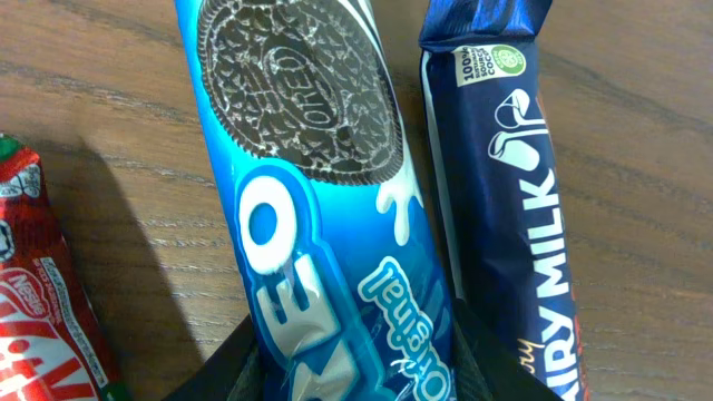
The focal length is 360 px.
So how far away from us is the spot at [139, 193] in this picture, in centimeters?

9.8 centimeters

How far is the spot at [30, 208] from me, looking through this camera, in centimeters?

8.0 centimeters

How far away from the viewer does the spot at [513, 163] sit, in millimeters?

90 millimeters

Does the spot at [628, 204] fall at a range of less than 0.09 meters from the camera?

No

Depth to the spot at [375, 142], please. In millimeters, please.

70 millimeters

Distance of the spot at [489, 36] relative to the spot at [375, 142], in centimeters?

5.3 centimeters

